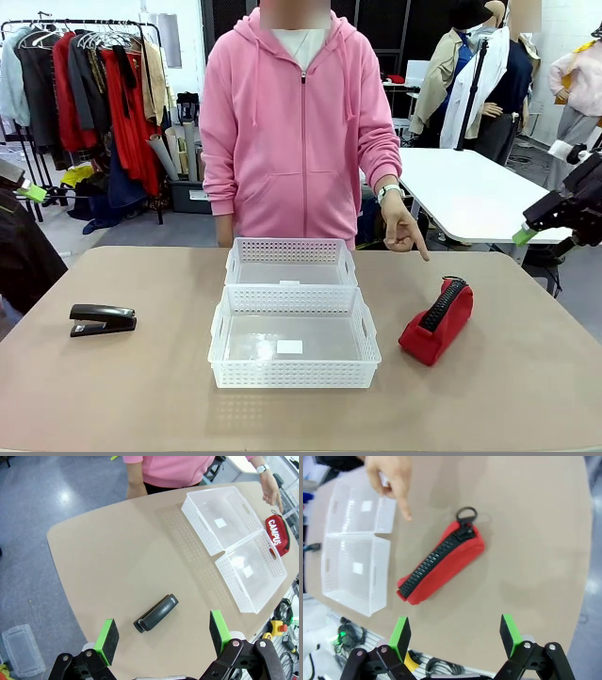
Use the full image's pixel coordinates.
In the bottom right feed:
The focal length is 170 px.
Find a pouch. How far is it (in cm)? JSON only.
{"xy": [440, 564], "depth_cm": 30.6}
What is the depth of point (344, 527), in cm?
53.5
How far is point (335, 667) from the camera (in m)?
0.978
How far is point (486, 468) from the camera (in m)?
0.351
